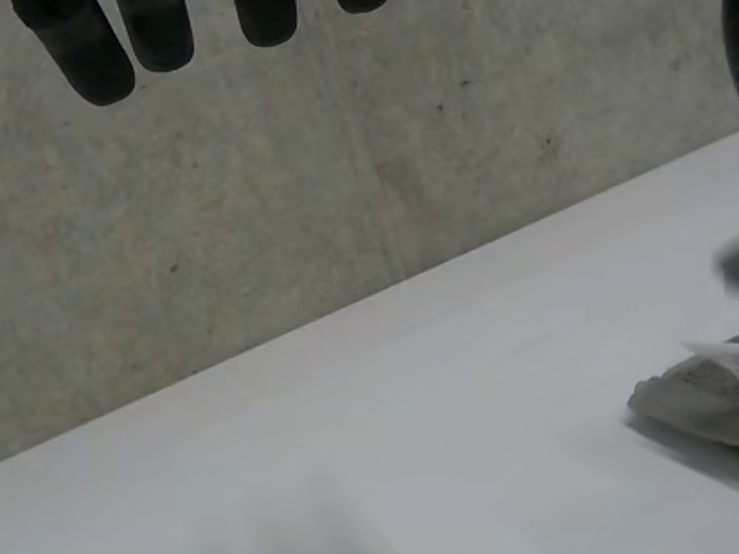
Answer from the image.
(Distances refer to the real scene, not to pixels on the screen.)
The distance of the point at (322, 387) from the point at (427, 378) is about 4 inches.
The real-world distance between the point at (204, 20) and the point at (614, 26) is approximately 18 inches.
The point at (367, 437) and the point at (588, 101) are 21 inches apart.
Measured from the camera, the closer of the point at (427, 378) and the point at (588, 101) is the point at (427, 378).
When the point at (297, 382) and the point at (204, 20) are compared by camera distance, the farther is the point at (204, 20).
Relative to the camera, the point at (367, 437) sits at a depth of 17 inches.
